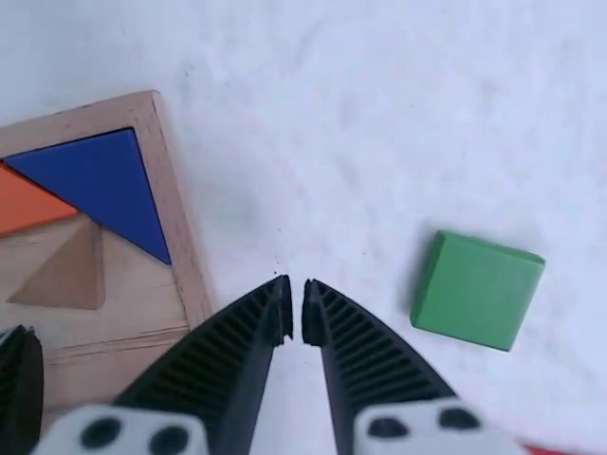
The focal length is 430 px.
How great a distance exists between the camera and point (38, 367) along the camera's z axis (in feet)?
0.46

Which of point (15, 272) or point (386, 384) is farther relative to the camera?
point (15, 272)

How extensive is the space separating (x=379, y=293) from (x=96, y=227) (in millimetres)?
105

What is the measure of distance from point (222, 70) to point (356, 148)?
0.05m

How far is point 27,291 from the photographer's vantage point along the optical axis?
0.16 metres

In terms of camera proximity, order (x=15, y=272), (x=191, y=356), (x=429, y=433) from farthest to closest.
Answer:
(x=15, y=272) → (x=191, y=356) → (x=429, y=433)

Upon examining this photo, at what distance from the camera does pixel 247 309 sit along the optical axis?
4.43 inches

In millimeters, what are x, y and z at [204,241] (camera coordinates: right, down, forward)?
(-40, 5, 157)

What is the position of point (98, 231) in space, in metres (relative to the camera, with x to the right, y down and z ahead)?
(-0.077, 0.001, 0.155)

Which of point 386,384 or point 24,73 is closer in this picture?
point 386,384

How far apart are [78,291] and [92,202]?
0.04m

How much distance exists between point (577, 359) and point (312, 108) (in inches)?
5.28

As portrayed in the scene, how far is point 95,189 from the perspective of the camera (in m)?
0.14

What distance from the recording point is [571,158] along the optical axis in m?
0.14

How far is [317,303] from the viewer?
118mm

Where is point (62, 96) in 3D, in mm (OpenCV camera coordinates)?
(-86, -45, 147)

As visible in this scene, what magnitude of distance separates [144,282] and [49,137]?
58mm

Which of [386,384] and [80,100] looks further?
[80,100]

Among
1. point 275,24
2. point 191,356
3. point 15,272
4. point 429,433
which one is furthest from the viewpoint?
point 15,272

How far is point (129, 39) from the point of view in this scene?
0.464ft

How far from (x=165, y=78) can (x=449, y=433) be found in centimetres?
13.2

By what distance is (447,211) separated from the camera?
0.15 m

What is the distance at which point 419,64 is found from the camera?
13.8cm
